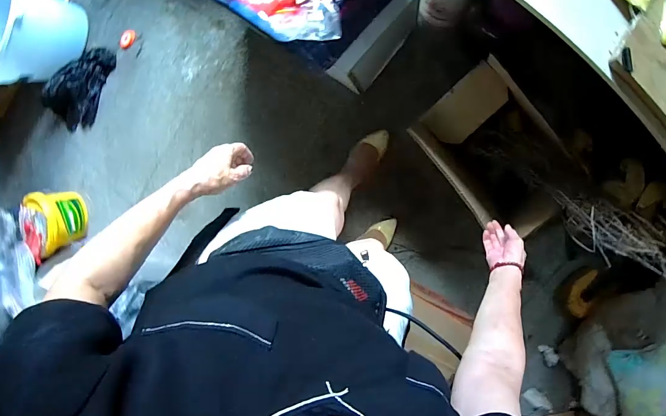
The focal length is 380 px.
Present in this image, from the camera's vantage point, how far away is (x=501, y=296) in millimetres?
487

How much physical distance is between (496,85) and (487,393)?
2.487 ft

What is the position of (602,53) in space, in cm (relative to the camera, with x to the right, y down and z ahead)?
(40.7, -25.1, 44.0)

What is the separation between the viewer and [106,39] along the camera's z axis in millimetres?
1326

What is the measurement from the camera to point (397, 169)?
122.3 cm

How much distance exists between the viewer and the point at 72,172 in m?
1.48

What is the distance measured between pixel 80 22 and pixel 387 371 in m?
1.91

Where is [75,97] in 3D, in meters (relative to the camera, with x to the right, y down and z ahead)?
(-1.168, -0.515, 1.365)

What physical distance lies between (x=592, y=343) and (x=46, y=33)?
2.63 metres

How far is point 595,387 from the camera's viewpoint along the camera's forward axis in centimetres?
101.7

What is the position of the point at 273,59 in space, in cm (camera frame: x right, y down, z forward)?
(-21.0, -51.1, 122.1)

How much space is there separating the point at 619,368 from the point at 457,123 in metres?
1.01

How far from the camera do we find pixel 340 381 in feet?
0.76

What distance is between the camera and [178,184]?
1.469 feet

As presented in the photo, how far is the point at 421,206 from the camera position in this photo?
122.5 cm

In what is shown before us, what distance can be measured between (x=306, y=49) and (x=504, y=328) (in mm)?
1094

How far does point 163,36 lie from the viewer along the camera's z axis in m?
1.29

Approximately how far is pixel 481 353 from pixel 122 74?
1630mm
